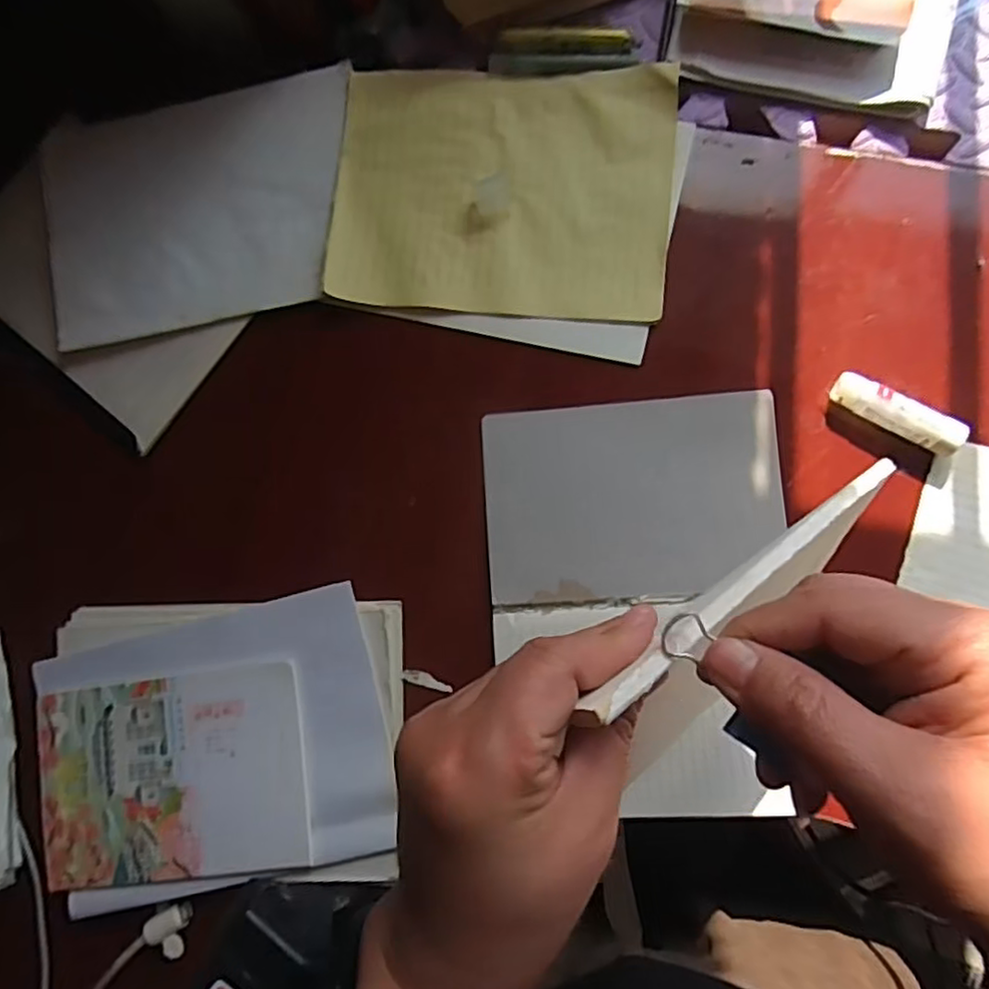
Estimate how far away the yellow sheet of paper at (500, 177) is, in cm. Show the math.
Edges: (334, 192), (670, 192)
Actual span ≈ 25.4 cm
Apparent span = 670 - 334 = 336 px
Focal length ≈ 650 px
Distance = focal length × actual span / apparent span = 650 × 25.4 / 336 = 49.1 cm
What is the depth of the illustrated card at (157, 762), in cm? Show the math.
Edges: (40, 791), (304, 762)
Actual span ≈ 19.3 cm
Apparent span = √((304 - 40)² + (791 - 762)²) = 266 px
Distance = focal length × actual span / apparent span = 650 × 19.3 / 266 = 47.2 cm
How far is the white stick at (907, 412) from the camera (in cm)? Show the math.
Edges: (834, 382), (964, 444)
Actual span ≈ 9.8 cm
Apparent span = √((964 - 834)² + (444 - 382)²) = 144 px
Distance = focal length × actual span / apparent span = 650 × 9.8 / 144 = 44.2 cm
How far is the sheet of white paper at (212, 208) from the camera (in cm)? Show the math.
Edges: (48, 244), (335, 181)
Actual span ≈ 23.4 cm
Apparent span = √((335 - 48)² + (244 - 181)²) = 294 px
Distance = focal length × actual span / apparent span = 650 × 23.4 / 294 = 51.7 cm
